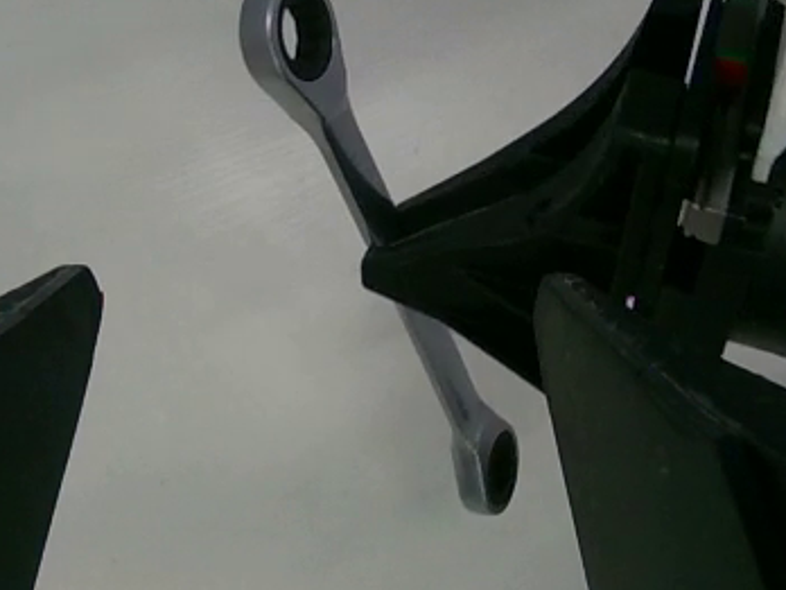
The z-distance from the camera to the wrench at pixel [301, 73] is 9.3 in.
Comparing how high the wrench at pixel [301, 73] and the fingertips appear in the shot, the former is higher.
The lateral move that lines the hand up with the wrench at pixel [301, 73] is 0.3 in left.
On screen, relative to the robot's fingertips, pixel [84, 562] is lower.
